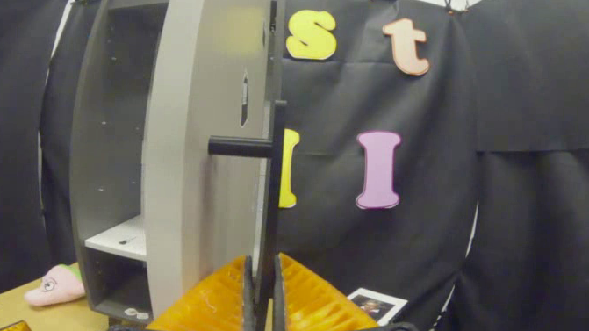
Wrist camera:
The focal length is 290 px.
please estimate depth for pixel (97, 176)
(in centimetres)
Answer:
42.0
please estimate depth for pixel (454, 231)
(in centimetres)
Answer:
86.9
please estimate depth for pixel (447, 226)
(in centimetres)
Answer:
87.0
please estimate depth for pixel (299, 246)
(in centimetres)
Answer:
90.6
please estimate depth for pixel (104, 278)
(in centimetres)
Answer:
43.5
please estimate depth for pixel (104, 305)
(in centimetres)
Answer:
41.2
